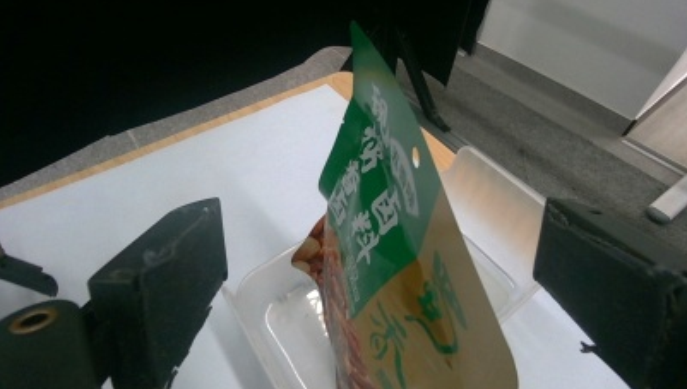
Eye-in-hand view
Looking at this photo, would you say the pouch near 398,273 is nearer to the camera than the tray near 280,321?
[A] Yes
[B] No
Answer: [A] Yes
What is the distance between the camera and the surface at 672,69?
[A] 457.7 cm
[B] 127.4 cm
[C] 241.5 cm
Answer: [B] 127.4 cm
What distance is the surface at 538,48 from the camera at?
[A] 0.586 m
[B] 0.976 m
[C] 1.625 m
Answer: [C] 1.625 m
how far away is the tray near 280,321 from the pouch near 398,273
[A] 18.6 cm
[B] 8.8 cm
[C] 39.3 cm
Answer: [A] 18.6 cm
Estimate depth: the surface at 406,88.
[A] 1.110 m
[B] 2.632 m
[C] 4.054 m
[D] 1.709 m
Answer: [D] 1.709 m
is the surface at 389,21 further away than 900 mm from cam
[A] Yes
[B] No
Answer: [A] Yes
